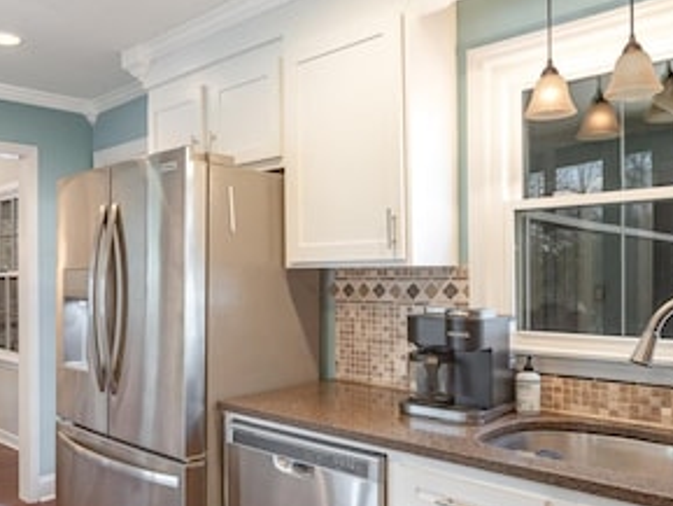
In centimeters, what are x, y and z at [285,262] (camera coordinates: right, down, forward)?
(-22, 4, 254)

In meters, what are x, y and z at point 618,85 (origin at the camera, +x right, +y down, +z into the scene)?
(0.74, -0.45, 1.99)

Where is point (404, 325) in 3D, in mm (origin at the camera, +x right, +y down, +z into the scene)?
(238, 291, 2593)

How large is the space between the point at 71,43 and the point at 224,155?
1.06m

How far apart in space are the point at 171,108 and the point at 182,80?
0.46ft

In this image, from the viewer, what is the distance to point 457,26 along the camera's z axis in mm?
2512

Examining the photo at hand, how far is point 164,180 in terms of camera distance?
7.30 feet

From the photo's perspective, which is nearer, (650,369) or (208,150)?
(650,369)

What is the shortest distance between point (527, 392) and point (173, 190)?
1.37 meters

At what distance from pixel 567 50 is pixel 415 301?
0.98 m

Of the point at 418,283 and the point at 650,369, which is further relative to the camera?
the point at 418,283

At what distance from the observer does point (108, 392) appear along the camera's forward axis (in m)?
2.35

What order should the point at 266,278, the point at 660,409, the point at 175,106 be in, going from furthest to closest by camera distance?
the point at 175,106 > the point at 266,278 > the point at 660,409

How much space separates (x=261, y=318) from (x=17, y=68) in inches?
83.6

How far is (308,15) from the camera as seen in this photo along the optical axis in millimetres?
2518

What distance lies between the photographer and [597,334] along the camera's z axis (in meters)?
2.27

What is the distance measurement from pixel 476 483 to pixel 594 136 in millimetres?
1226

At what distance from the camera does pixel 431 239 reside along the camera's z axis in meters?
2.34

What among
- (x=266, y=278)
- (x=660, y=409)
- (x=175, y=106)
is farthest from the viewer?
(x=175, y=106)

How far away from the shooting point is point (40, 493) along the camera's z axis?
3.63 metres

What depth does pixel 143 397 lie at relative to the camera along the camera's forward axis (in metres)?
2.24

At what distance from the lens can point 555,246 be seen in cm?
237
